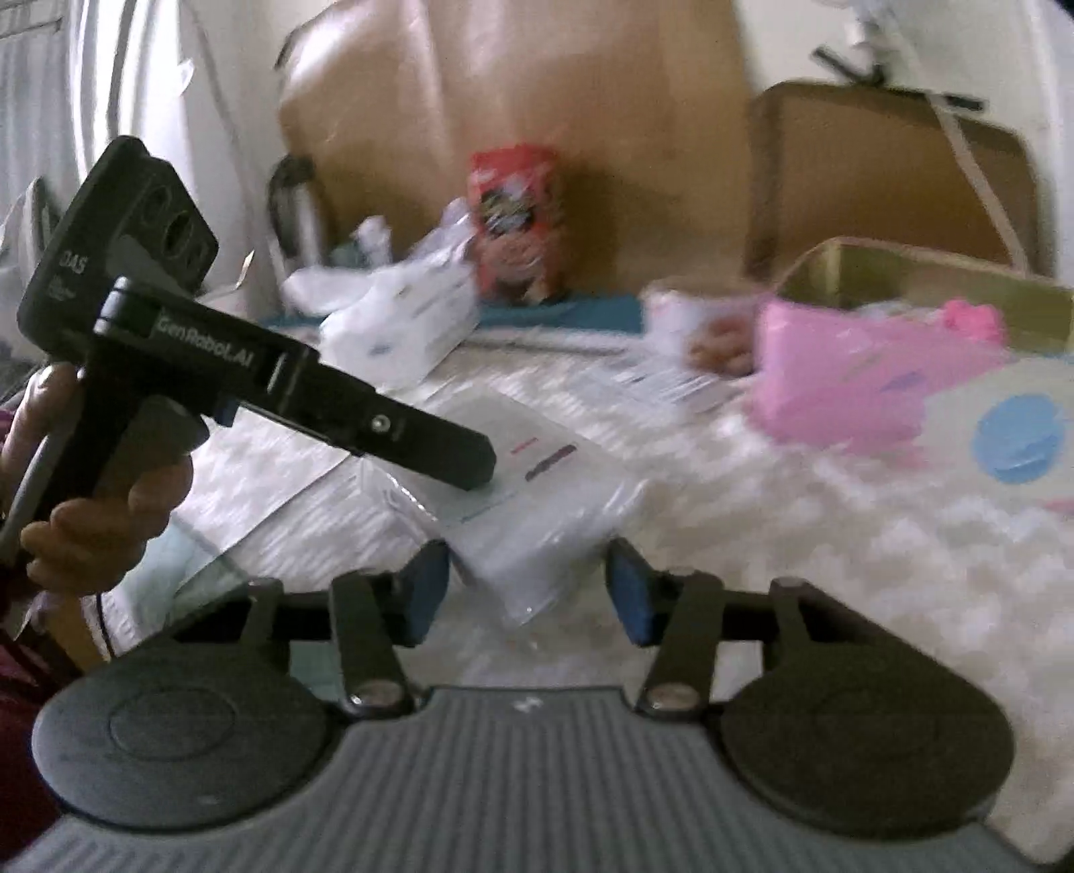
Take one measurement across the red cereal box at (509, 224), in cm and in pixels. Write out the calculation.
Actual size ≈ 9.3 cm
Edge pixels: (476, 227), (560, 222)
Size in the image = √((560 - 476)² + (227 - 222)²) = 84 px
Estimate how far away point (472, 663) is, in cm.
13.2
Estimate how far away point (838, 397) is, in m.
0.19
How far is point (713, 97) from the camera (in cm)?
42.7
